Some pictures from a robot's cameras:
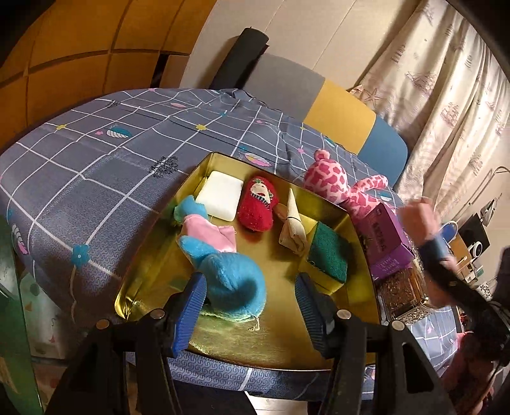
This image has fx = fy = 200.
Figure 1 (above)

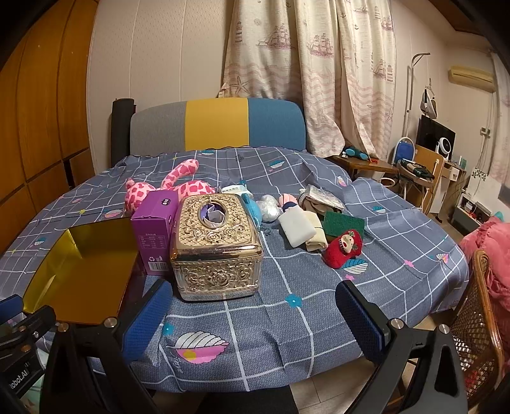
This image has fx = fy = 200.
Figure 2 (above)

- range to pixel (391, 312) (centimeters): 25.0
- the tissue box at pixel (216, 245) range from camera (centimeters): 23.2
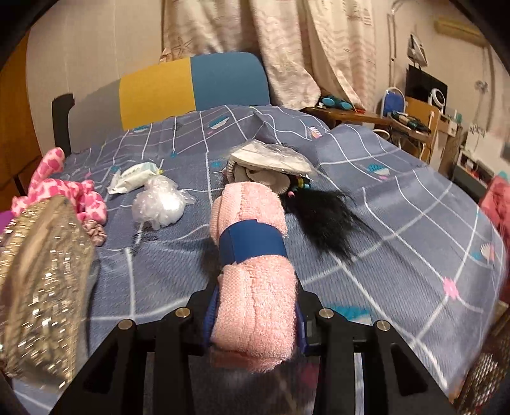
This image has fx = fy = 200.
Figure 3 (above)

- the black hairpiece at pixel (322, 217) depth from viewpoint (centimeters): 20.1
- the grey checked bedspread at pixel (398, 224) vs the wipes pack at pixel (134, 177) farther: wipes pack
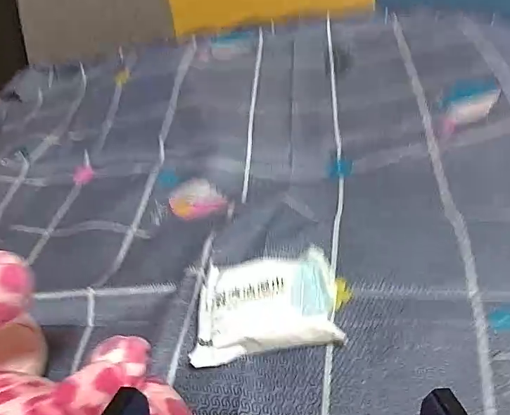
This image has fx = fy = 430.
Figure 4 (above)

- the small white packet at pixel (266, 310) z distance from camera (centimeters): 27.5
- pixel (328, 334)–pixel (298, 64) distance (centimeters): 43.9
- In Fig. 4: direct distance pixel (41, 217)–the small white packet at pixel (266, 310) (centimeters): 31.7
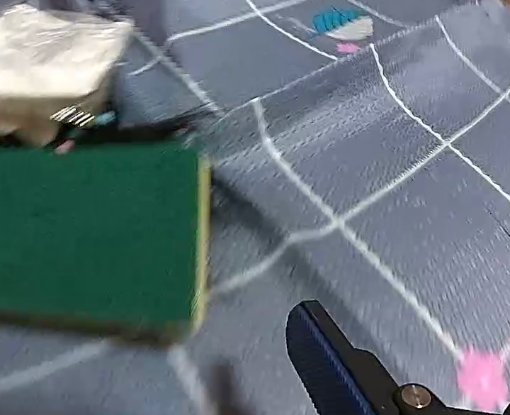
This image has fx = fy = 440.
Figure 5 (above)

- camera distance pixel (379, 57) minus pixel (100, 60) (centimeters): 5.8
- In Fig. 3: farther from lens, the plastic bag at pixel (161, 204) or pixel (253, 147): pixel (253, 147)
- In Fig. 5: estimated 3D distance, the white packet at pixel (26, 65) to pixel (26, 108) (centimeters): 2.6
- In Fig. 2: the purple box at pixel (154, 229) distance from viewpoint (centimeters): 26.6
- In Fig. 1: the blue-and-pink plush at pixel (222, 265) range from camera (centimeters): 14.0
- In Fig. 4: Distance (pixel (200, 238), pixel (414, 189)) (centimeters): 21.2
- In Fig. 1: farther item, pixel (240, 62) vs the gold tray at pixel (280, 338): pixel (240, 62)
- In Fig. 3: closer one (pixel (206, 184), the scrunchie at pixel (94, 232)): scrunchie at pixel (94, 232)
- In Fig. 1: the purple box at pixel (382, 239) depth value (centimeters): 24.6
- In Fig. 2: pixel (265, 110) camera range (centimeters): 105.8
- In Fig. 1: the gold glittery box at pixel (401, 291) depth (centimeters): 22.8
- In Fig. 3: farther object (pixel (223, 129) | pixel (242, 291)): pixel (223, 129)
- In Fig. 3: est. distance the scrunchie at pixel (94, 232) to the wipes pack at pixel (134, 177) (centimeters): 14.2
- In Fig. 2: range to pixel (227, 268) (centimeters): 24.2
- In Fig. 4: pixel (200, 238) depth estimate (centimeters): 36.5
